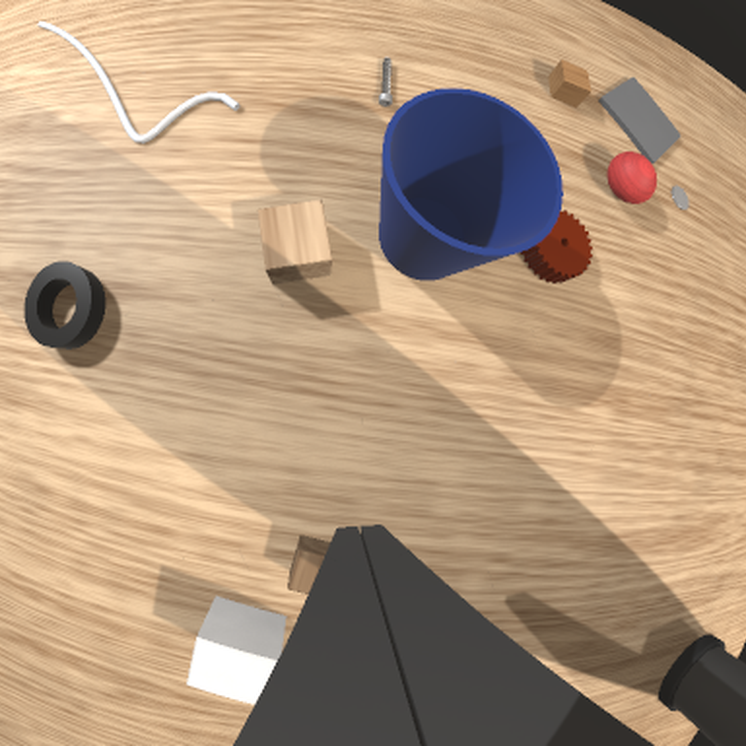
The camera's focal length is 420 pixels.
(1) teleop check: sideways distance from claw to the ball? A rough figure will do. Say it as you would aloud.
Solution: Right: eight inches.
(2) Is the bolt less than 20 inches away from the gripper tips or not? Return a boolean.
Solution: True
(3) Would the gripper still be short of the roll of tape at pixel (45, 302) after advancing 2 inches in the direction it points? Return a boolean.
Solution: True
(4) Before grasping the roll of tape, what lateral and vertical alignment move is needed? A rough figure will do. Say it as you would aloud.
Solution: Left: seven inches, up: four inches.
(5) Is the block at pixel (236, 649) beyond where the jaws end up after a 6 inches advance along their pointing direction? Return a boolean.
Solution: False
